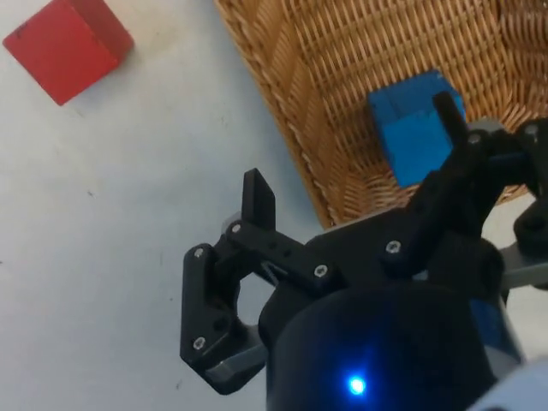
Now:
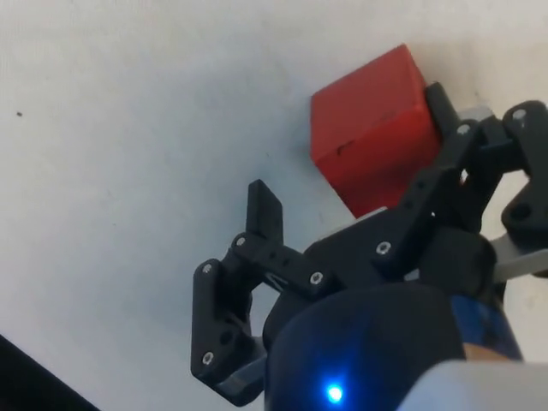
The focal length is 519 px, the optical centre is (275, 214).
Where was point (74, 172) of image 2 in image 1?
out of view
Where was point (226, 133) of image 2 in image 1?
out of view
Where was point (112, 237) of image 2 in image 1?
out of view
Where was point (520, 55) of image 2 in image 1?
out of view
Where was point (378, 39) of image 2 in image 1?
out of view
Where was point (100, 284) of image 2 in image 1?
out of view
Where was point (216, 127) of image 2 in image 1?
out of view
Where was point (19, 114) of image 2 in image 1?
out of view
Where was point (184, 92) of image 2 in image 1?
out of view
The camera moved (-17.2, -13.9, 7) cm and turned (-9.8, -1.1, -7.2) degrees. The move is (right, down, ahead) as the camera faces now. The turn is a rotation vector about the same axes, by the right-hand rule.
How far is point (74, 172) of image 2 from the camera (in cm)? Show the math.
Match in image 1: out of view, so can't triangulate
Depth by eye ≈ 30.1 cm
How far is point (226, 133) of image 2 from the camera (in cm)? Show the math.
Match in image 1: out of view, so can't triangulate
Depth by eye ≈ 27.5 cm
